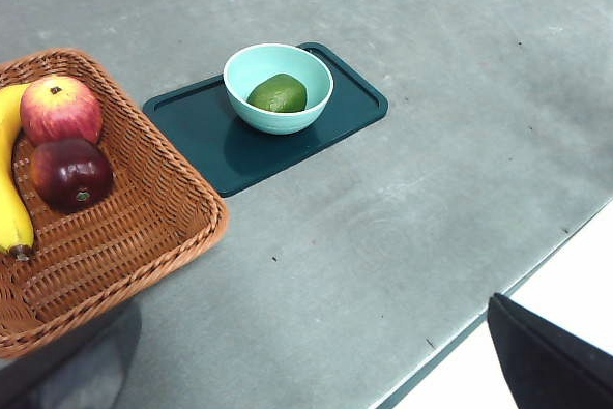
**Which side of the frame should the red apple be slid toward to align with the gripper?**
right

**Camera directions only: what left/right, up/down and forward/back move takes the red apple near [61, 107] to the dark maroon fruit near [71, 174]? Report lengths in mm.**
22 millimetres right, 62 millimetres down and 25 millimetres back

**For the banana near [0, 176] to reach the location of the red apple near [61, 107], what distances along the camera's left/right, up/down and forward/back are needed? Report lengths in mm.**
42 millimetres right, 63 millimetres up and 20 millimetres forward

